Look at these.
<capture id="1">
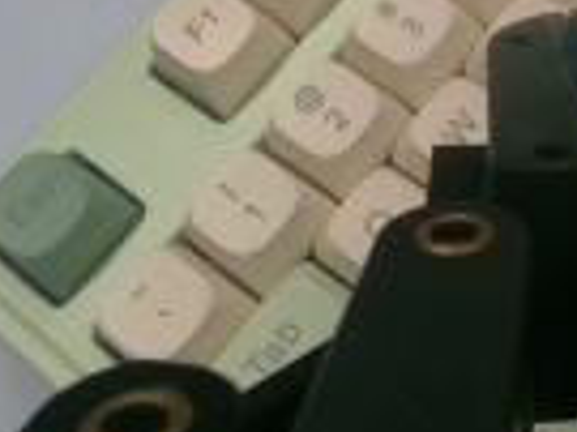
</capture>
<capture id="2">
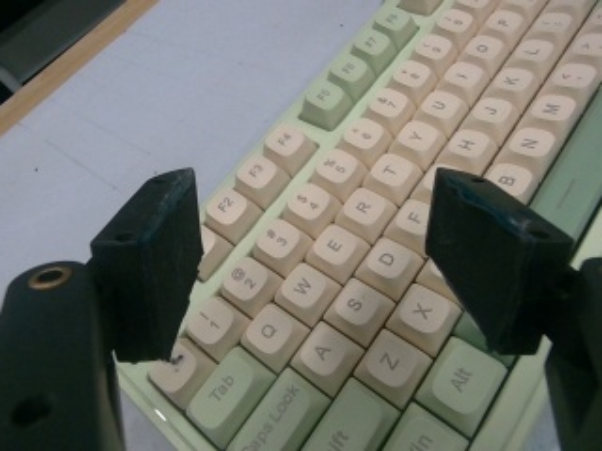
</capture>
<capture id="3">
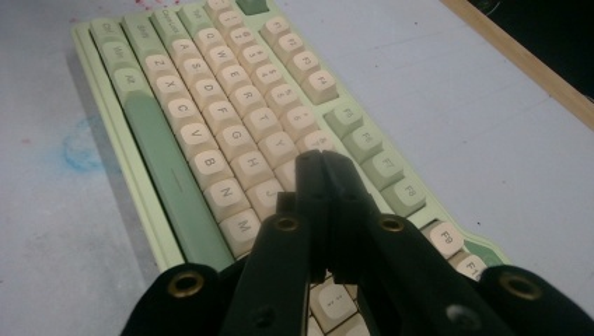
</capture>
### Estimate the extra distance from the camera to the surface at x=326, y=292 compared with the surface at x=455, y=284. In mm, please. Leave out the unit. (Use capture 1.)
63

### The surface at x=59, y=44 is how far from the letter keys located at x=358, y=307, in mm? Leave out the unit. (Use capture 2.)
1707

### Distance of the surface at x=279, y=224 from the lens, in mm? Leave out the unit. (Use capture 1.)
141

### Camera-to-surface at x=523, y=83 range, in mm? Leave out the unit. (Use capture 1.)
99

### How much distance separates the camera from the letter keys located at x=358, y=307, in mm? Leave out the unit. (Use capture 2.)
133

